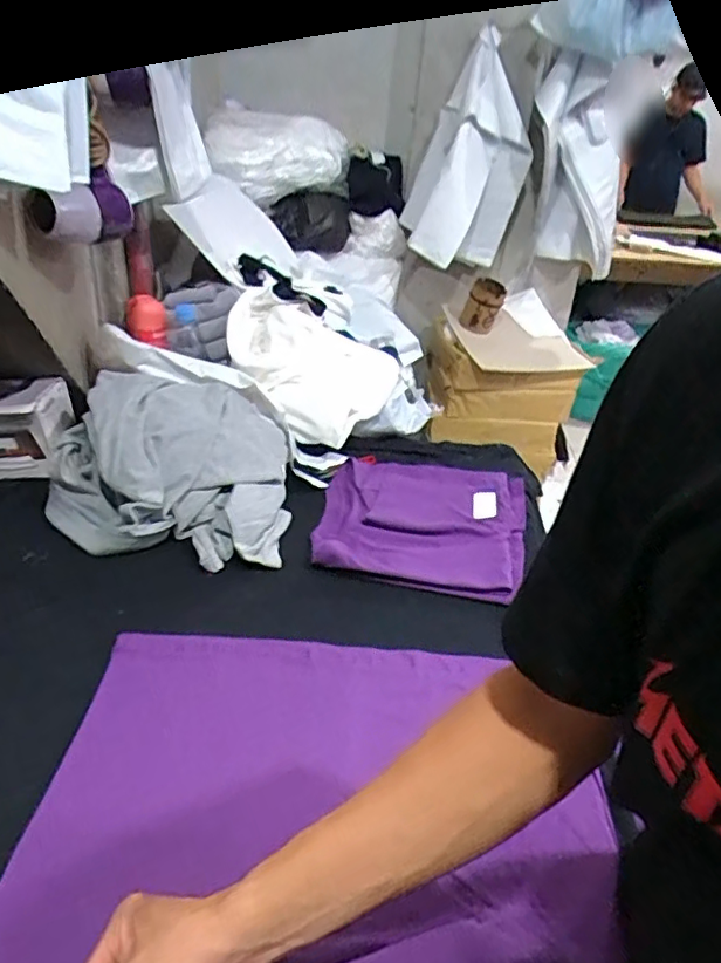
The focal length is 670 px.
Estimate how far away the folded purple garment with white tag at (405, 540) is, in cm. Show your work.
Edge pixels: (311, 534), (524, 572)
Actual span ≈ 31.3 cm
Apparent span = √((524 - 311)² + (572 - 534)²) = 216 px
Distance from the camera = focal length × actual span / apparent span = 670 × 31.3 / 216 = 97.1 cm
